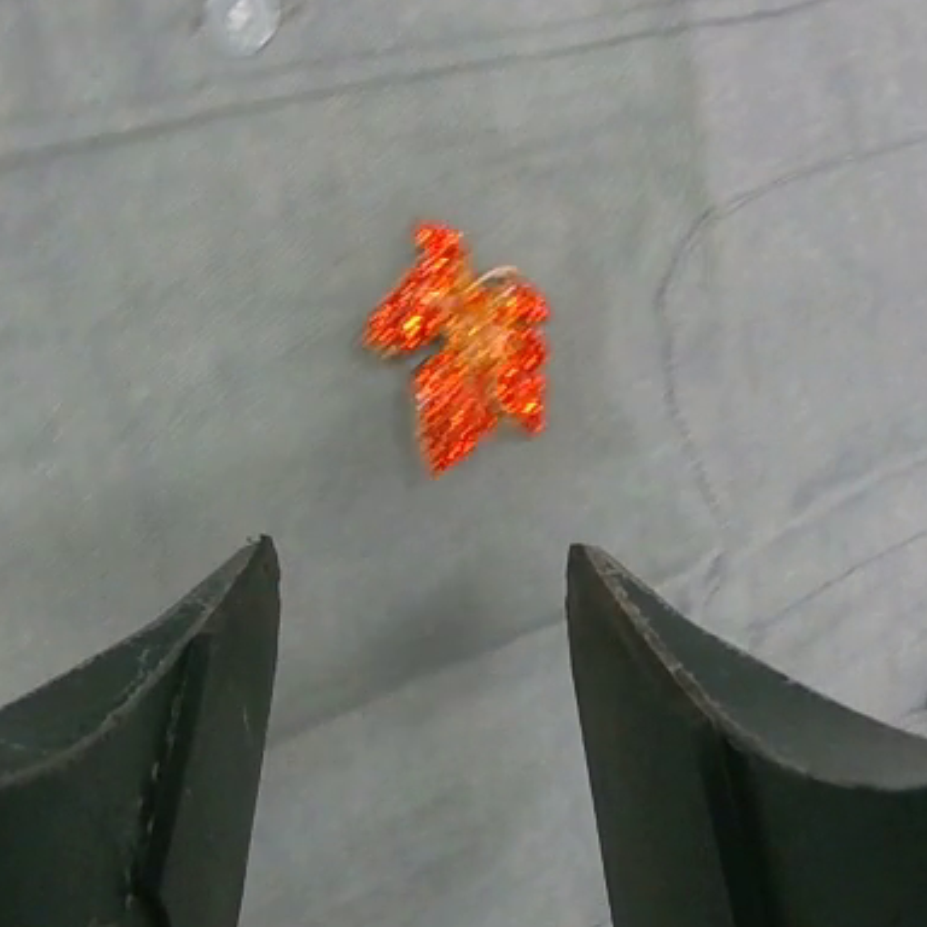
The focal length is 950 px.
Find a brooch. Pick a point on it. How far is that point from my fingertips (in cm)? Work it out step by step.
Where the fingertips would meet: pixel (422, 576), depth ~ 14.9 cm
Brooch: pixel (484, 380), depth ~ 18.6 cm
Forward = object depth - fingertip depth = 18.6 - 14.9 = 3.7 cm
Right of the fingertips ~ 1.2 cm
Down from the fingertips ~ -3.3 cm
Total distance = sqrt(forward**2 + right**2 + down**2) = sqrt(3.7**2 + 1.2**2 + (-3.3)**2) = 5.1 cm
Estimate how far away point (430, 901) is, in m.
0.203
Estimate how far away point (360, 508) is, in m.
0.183
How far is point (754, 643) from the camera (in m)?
0.238
